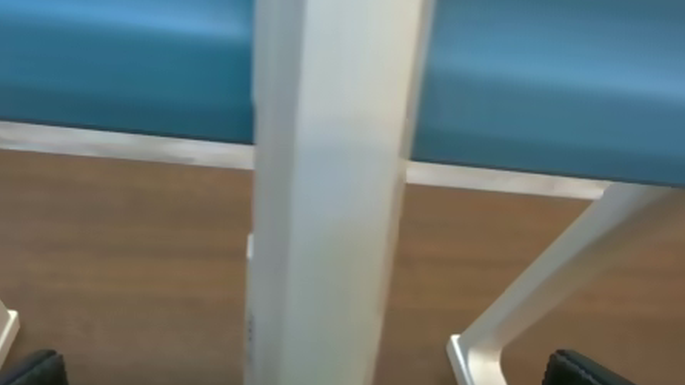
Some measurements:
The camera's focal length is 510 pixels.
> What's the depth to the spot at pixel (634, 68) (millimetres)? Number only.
107
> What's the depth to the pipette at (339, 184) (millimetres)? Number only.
70
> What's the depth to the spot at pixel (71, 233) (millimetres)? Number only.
347
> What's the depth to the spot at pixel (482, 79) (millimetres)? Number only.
103
